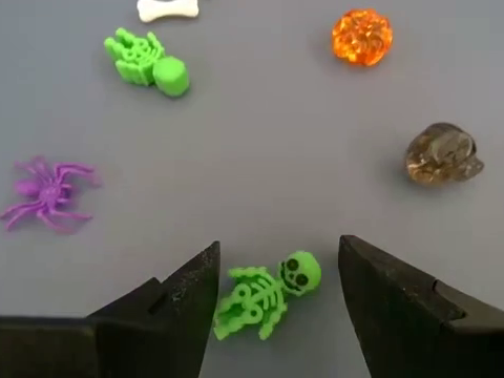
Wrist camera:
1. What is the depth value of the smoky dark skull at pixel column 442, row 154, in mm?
105 millimeters.
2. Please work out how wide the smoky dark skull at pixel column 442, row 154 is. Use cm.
2.2 centimeters.
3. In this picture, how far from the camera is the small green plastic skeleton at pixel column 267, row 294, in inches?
3.7 inches.
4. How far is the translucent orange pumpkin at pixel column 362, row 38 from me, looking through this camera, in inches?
4.7 inches.
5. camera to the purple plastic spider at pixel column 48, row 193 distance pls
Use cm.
10.4 centimeters.
